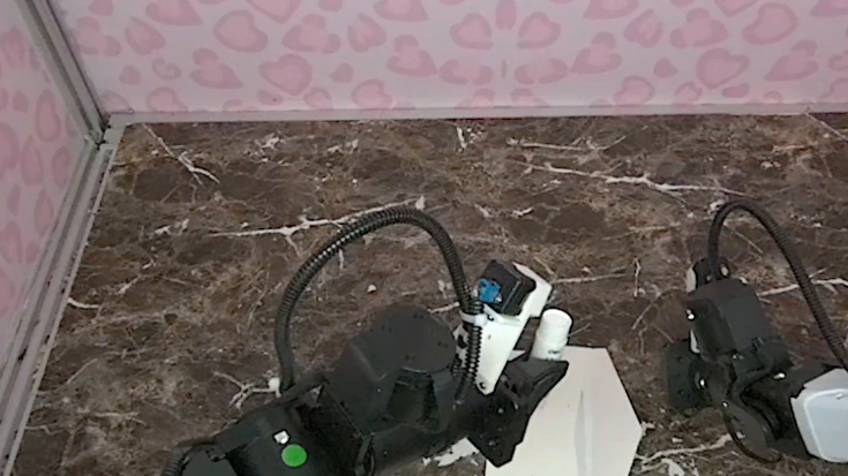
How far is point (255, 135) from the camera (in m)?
1.217
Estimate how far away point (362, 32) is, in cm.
116.5
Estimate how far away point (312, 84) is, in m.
1.234
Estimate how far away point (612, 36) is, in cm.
117.7
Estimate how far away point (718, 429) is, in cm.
92.9
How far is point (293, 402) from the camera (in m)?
0.584
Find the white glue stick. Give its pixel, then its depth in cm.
(555, 330), 69.0 cm
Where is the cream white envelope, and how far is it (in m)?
(565, 475), 0.895 m
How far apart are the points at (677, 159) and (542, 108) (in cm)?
21.2
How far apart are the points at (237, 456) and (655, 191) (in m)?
0.752
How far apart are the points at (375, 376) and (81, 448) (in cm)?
56.1
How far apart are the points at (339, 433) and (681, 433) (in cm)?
49.6
